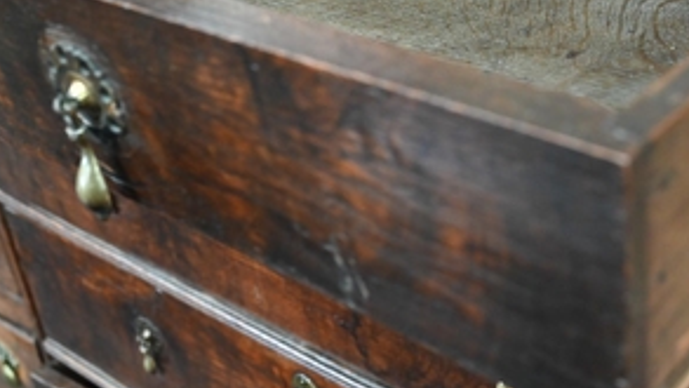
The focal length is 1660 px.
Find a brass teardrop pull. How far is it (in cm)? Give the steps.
Location: (85, 114)
Opposite edges: (64, 34), (106, 215)
Size in the image = sqrt((106 - 64)^2 + (215 - 34)^2) = 186 px
Real size ≈ 7.3 cm
Depth = focal length * real size / size in the image = 1660 * 7.3 / 186 = 65.2 cm
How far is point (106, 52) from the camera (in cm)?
63.1
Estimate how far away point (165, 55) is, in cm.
60.9
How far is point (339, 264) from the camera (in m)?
0.604
